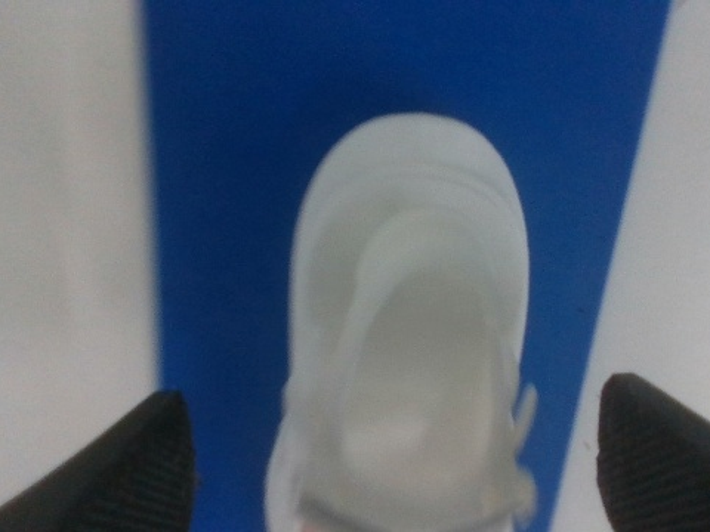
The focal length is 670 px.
Operator: what depth is the spot seen at (x=407, y=340) at
Use meters.
Robot: 0.15
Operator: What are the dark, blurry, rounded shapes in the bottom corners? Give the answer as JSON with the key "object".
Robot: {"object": "gripper fingers"}
Operator: I'd like the distance from the camera to the mat seen at (x=231, y=176). Use meters.
Robot: 0.14
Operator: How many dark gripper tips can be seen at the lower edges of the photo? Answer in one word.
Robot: Two
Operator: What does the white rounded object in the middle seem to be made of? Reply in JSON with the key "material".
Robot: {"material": "plastic"}
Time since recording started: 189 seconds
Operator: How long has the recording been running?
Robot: 189 seconds
